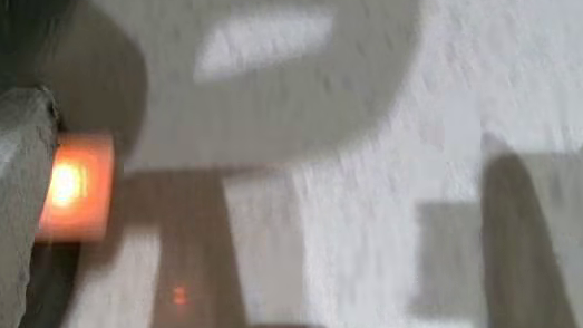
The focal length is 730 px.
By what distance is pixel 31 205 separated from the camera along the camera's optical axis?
0.108 meters

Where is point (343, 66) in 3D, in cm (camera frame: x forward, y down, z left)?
(19.1, -2.6, -1.3)

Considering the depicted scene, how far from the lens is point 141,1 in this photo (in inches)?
8.26

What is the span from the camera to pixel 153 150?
0.189 metres

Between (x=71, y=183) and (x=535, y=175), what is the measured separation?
0.105m

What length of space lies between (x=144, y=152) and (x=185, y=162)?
0.039ft

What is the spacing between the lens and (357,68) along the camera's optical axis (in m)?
0.190

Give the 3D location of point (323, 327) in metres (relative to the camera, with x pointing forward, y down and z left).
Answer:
(0.164, 0.036, -0.007)

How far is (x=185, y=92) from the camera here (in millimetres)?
195

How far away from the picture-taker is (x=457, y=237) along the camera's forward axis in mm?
169

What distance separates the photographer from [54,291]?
17.5 centimetres

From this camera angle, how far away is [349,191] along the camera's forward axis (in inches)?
6.96

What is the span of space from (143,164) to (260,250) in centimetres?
4.0

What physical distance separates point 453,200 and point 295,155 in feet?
0.131
